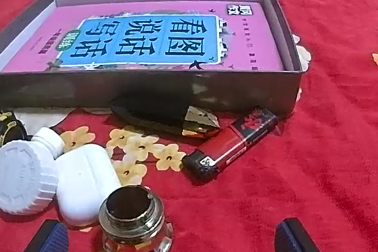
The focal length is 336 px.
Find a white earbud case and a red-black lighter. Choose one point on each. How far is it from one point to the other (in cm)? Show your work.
White earbud case: pixel (85, 179), depth ≈ 21.2 cm
Red-black lighter: pixel (232, 143), depth ≈ 23.2 cm
Difference across the image ≈ 10.1 cm
Depth difference = 23.2 − 21.2 = 2.0 cm
Distance = √(difference across the image² + depth difference²) = √(10.1² + 2.0²) = 10.3 cm
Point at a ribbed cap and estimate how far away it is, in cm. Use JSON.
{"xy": [23, 179], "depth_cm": 19.8}
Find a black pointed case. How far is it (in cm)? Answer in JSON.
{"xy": [164, 114], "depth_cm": 24.5}
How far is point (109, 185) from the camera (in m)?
0.209
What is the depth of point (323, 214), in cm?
19.3
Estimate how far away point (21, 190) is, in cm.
19.7
